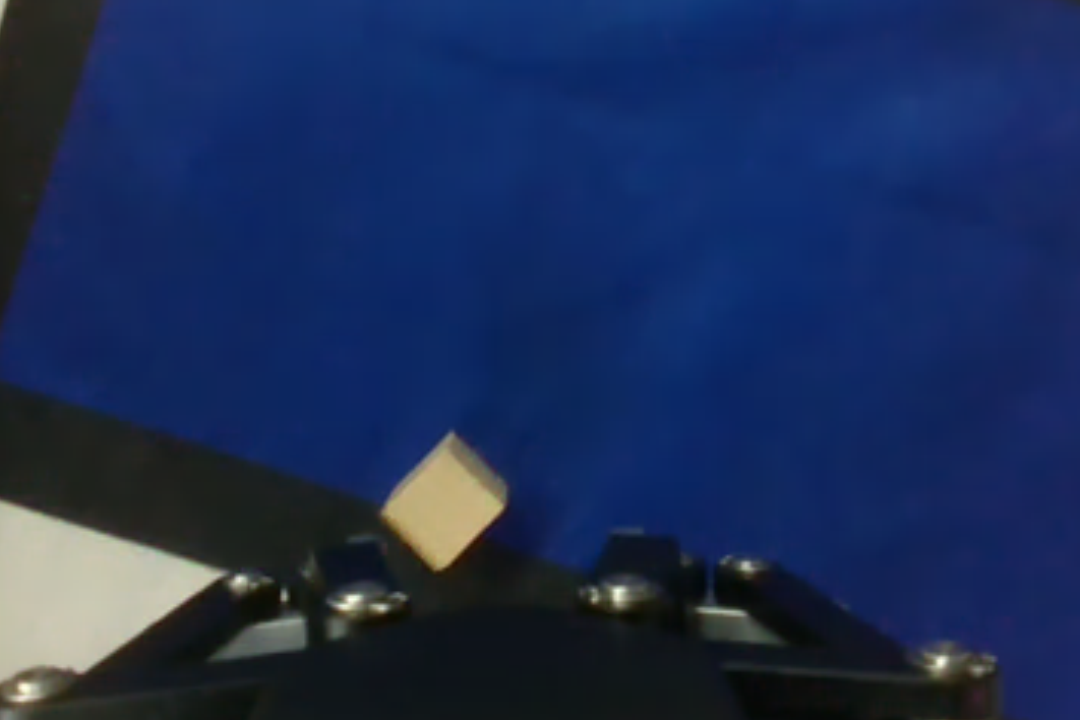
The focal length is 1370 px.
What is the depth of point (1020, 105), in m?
0.318
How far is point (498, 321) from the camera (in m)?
0.320
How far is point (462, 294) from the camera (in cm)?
31.9
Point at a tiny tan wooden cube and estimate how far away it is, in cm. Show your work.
Location: (453, 495)
Endpoints: (408, 541), (486, 463)
Size in the image = sqrt((486 - 408)**2 + (541 - 463)**2) = 110 px
Real size ~ 2.4 cm
Depth = focal length * real size / size in the image = 1370 * 2.4 / 110 = 29.9 cm
